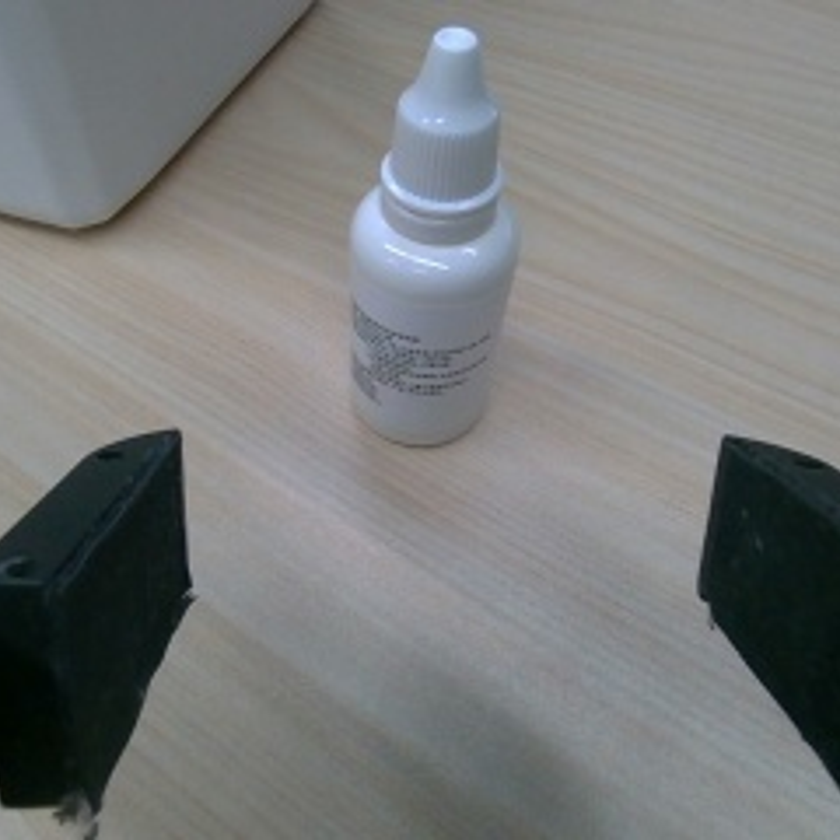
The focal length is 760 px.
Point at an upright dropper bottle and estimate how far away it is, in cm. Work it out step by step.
Pixel: (432, 264)
Edges: (351, 236), (516, 236)
Size in the image = 516 - 351 = 165 px
Actual size ≈ 2.9 cm
Depth = focal length · actual size / size in the image = 760 · 2.9 / 165 = 13.4 cm
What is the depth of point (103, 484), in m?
0.081
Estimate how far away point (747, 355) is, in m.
0.191
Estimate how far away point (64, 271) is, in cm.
20.1
